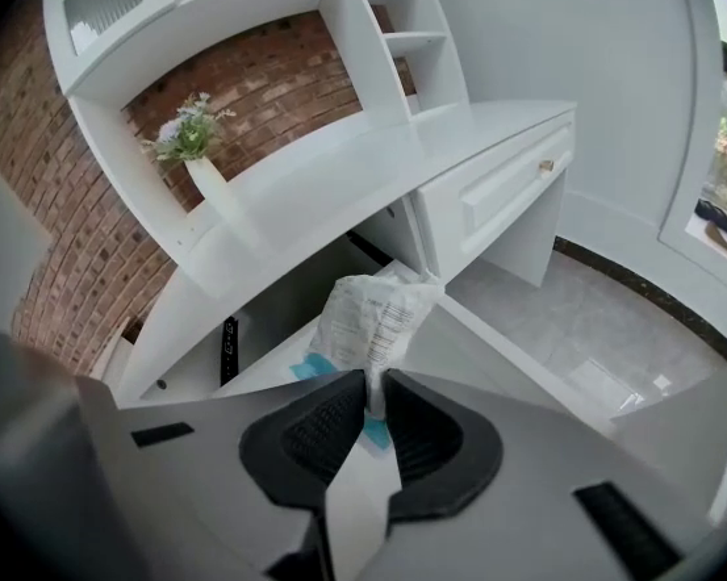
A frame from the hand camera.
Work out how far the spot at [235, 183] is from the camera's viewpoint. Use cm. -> 52 cm
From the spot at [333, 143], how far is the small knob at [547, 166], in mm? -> 629 mm
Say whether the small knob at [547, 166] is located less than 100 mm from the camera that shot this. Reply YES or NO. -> NO
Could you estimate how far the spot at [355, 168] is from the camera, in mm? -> 245 mm
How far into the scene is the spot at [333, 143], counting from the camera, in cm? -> 58 cm
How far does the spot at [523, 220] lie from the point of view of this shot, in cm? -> 62 cm
